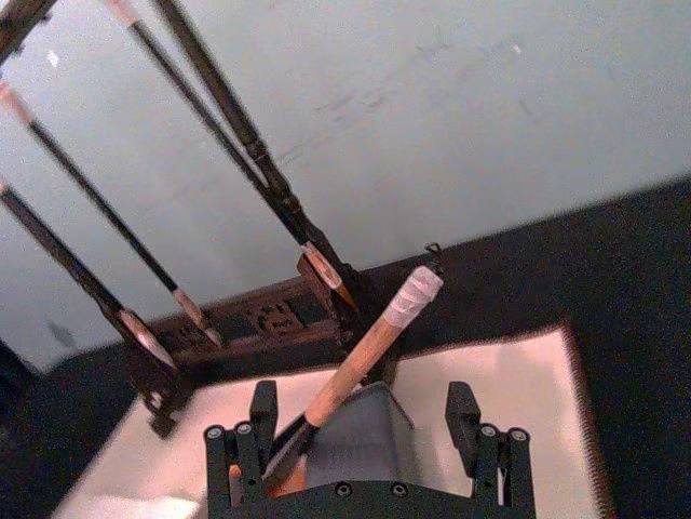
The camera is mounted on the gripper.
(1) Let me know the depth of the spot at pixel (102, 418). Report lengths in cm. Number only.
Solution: 55.7
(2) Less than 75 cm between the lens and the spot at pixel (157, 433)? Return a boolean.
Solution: true
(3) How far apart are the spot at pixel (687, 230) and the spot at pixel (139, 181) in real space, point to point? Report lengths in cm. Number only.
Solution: 54.8
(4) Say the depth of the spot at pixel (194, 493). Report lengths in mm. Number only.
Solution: 361
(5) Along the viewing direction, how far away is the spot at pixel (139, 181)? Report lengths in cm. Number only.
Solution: 52.0
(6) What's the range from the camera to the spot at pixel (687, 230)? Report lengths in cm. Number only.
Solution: 30.3
